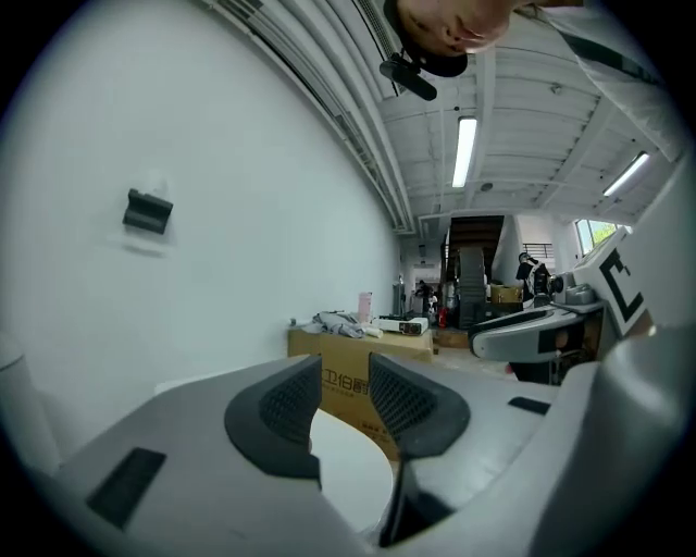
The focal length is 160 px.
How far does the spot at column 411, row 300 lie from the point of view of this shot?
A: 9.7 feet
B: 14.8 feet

B: 14.8 feet

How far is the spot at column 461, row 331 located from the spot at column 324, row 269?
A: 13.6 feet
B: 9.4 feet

B: 9.4 feet

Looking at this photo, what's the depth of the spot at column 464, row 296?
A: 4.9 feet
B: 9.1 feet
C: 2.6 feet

B: 9.1 feet

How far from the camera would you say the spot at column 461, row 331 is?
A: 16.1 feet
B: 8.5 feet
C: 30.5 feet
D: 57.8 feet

B: 8.5 feet

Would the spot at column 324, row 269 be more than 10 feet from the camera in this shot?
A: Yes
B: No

B: No

